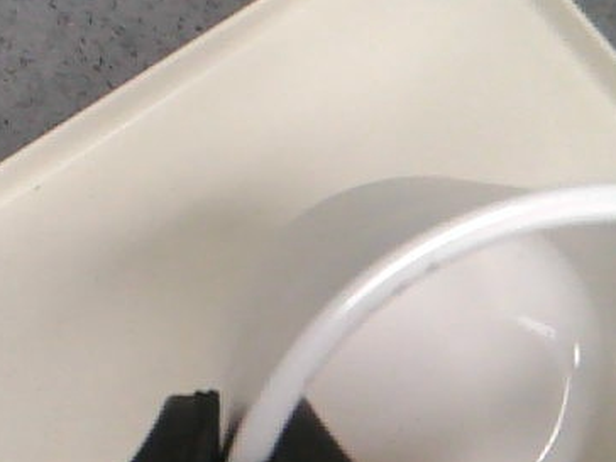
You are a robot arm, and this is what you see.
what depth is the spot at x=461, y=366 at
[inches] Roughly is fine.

7 in

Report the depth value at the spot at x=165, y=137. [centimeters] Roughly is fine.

30 cm

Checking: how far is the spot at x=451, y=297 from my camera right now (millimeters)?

188 mm

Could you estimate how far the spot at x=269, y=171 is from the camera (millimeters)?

300 mm

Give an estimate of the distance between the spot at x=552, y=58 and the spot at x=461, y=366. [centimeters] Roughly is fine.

18 cm

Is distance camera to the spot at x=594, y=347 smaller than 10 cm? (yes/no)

no

